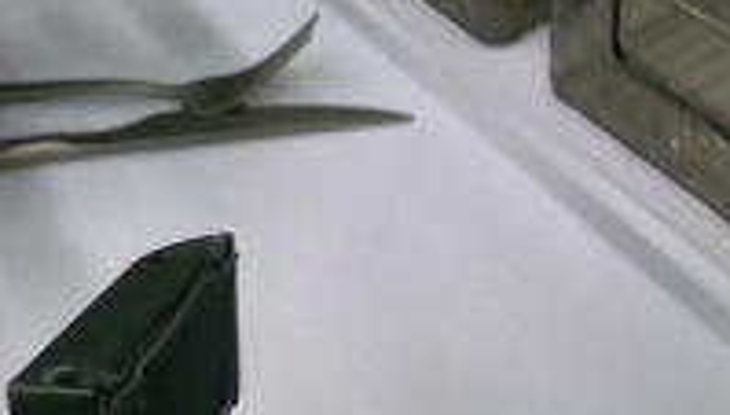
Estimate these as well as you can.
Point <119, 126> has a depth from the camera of 0.30 m.
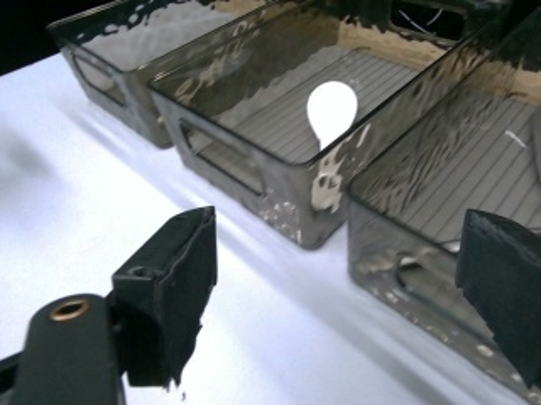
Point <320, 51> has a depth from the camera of 0.38 m.
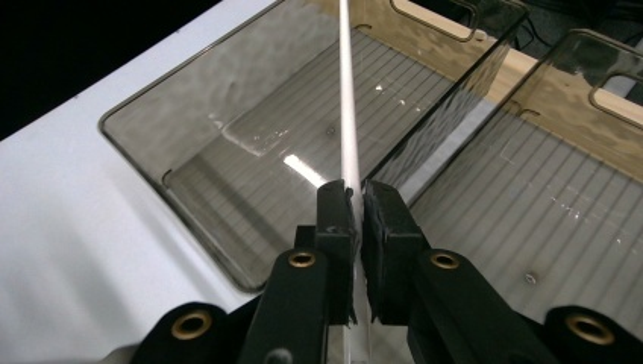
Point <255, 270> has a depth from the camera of 0.23 m.
